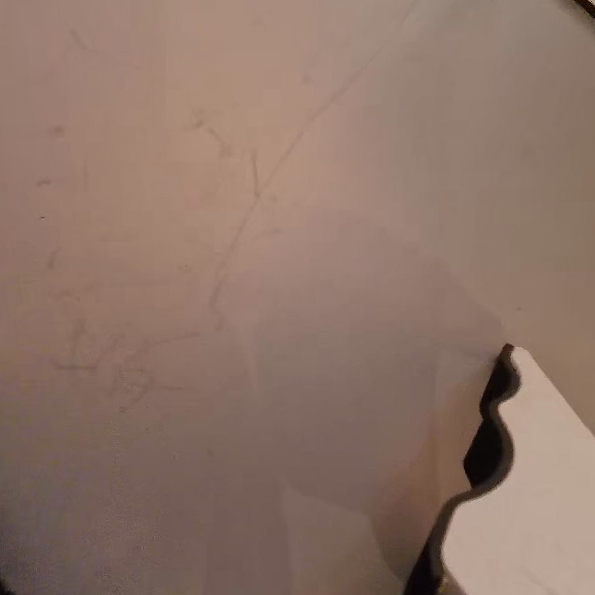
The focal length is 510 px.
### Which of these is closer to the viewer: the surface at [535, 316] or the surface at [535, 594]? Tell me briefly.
The surface at [535, 594].

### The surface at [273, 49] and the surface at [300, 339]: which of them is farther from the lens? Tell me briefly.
The surface at [273, 49], I'd say.

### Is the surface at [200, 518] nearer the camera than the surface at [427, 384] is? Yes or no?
yes

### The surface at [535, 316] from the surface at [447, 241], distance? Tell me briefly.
3.2 centimetres or so.

